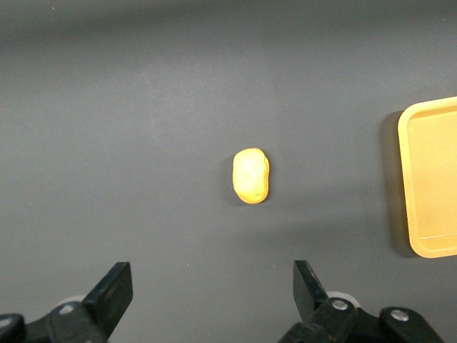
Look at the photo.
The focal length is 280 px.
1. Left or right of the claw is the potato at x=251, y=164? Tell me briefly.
Right.
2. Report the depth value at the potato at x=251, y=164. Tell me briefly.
0.452 metres from the camera.
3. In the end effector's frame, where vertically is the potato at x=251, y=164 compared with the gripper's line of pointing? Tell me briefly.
Roughly 0.053 metres up.
